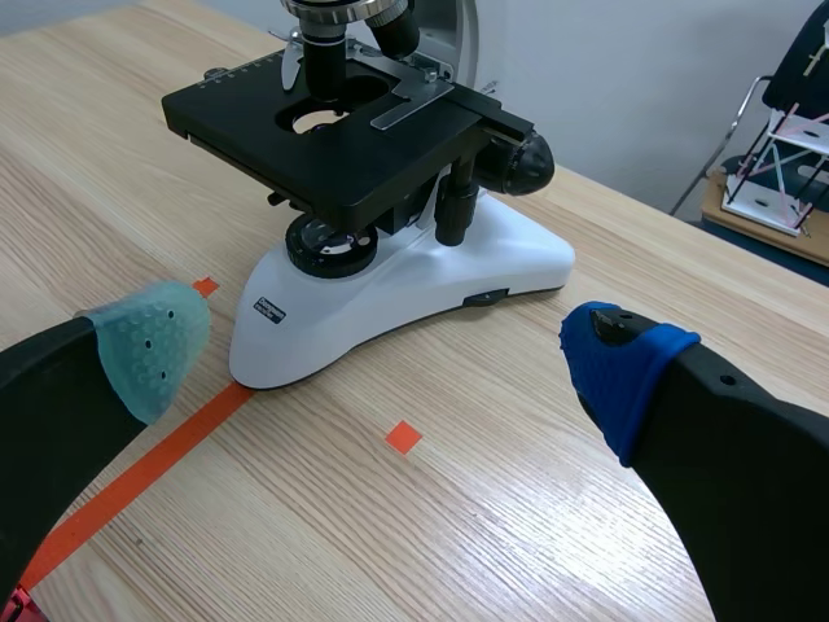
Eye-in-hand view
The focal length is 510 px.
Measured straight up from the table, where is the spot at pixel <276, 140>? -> It's 184 millimeters up.
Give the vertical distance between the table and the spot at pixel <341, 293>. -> It's 68 millimeters up.
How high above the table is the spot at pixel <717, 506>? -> Its height is 255 millimeters.
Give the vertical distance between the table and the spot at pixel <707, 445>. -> It's 260 millimeters up.
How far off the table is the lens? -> It's 331 millimeters up.
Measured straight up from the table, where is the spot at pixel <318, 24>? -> Its height is 232 millimeters.
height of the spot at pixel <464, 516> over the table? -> Its height is 0 millimeters.
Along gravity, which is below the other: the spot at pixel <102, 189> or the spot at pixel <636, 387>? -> It's the spot at pixel <102, 189>.
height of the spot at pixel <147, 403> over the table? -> Its height is 234 millimeters.
